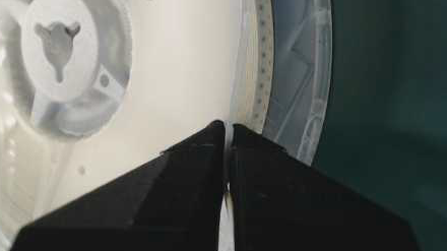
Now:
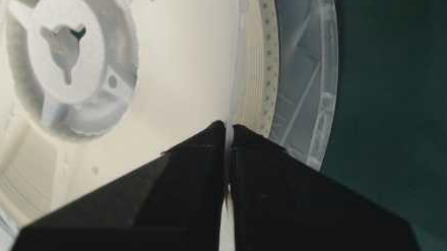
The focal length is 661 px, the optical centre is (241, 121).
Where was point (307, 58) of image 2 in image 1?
moved
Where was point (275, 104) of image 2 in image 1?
moved
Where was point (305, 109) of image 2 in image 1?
moved
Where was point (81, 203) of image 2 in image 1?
on the gripper
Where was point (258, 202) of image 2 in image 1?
on the gripper
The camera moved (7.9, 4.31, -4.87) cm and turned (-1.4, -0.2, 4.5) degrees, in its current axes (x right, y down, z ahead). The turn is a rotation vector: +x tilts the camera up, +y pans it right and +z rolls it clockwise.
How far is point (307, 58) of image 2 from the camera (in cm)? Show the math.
Match in image 1: it moved, so can't triangulate
Depth by eye ≈ 16.7 cm
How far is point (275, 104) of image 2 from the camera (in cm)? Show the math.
Match in image 1: it moved, so can't triangulate
Depth by eye ≈ 17.4 cm
